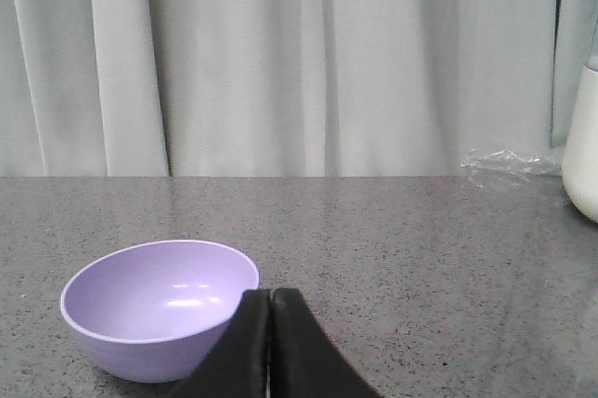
the lavender bowl near (x=145, y=310) lateral side	left
tool tip to the lavender bowl near (x=145, y=310) along axis (metres)	0.228
